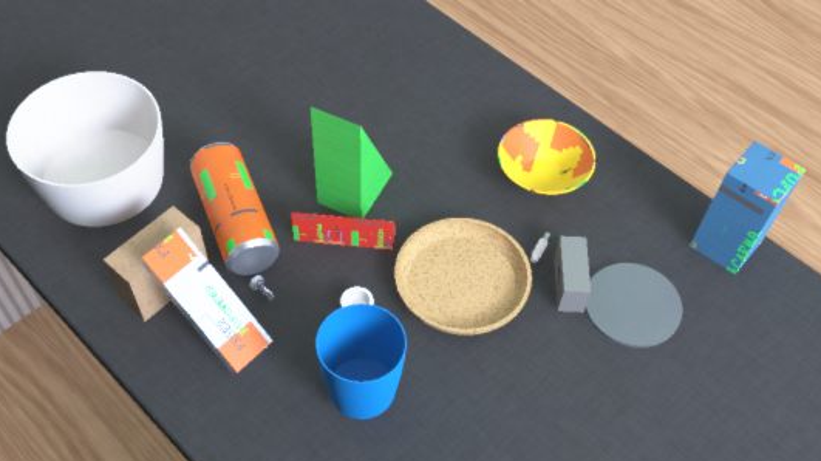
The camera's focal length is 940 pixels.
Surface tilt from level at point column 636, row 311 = 0 deg
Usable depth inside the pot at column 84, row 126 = 2.9 inches
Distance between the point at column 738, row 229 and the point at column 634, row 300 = 4.5 inches
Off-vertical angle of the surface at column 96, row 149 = 90 deg
